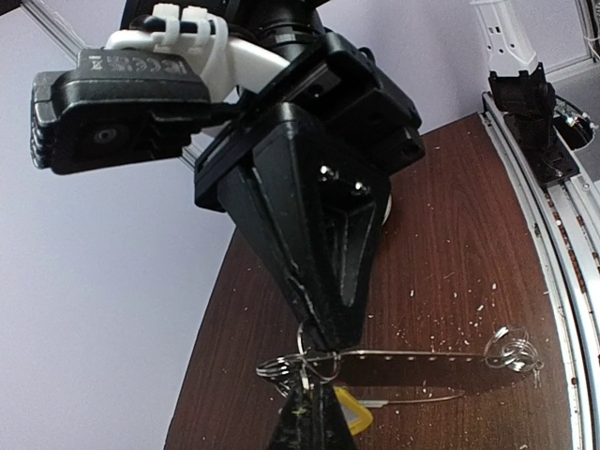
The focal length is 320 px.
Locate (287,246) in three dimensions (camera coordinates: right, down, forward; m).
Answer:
(-0.007, 0.004, 0.108)

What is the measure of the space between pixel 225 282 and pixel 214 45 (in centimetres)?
71.5

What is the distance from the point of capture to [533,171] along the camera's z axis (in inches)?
15.12

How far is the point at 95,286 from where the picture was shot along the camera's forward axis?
539mm

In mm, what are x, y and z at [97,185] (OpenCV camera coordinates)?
(-482, -111, 600)

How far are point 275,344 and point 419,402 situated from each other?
0.280m

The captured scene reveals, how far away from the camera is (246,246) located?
800mm

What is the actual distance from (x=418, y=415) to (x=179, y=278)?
0.608 m

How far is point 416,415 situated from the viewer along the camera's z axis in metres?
0.310

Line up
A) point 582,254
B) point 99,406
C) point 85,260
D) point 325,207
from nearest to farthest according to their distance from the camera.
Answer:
1. point 325,207
2. point 582,254
3. point 99,406
4. point 85,260

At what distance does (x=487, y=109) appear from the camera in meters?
0.547

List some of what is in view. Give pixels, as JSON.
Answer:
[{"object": "keyring", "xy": [517, 354]}]

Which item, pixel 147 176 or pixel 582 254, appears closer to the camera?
pixel 582 254

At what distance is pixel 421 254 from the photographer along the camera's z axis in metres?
0.451

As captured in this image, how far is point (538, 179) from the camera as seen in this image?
1.214 ft

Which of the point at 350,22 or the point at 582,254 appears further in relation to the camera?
the point at 350,22

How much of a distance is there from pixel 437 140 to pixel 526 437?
0.539m

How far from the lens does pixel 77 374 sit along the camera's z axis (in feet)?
1.470
